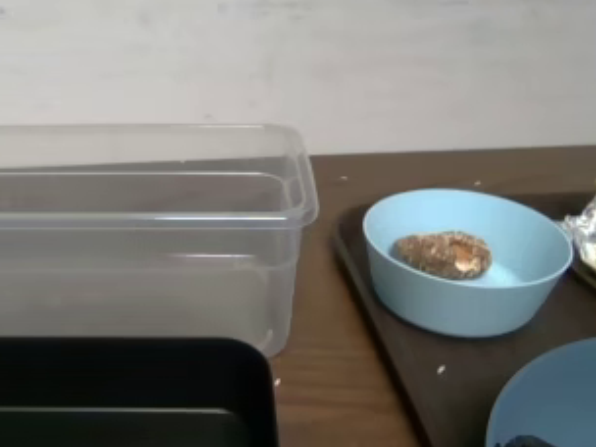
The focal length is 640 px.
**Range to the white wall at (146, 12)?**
55.2 centimeters

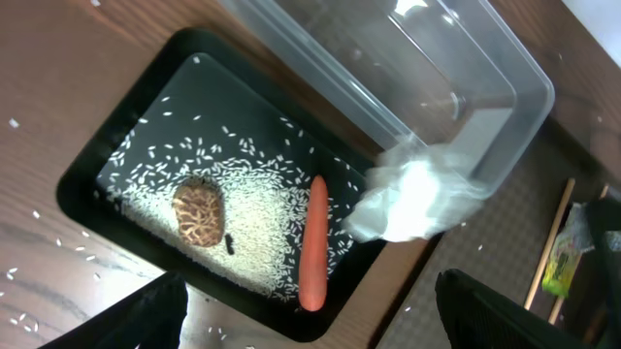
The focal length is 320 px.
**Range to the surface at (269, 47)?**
30.6 centimeters

